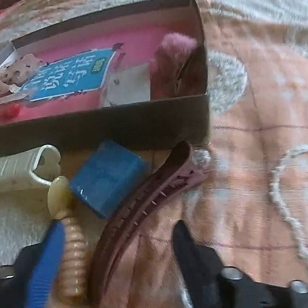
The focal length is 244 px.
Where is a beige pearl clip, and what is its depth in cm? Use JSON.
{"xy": [72, 254], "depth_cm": 13.3}
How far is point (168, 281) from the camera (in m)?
0.116
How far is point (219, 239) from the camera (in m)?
0.118
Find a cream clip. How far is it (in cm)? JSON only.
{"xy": [19, 171], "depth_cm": 15.1}
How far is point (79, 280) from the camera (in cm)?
12.4
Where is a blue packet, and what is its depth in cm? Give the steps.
Location: (108, 178)
Edge pixels: (86, 204), (130, 150)
Size in the image = √((130 − 86)² + (204 − 150)²) = 70 px
Real size ≈ 4.1 cm
Depth = focal length × real size / size in the image = 244 × 4.1 / 70 = 14.3 cm
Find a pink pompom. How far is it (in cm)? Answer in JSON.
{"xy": [173, 58], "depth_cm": 16.6}
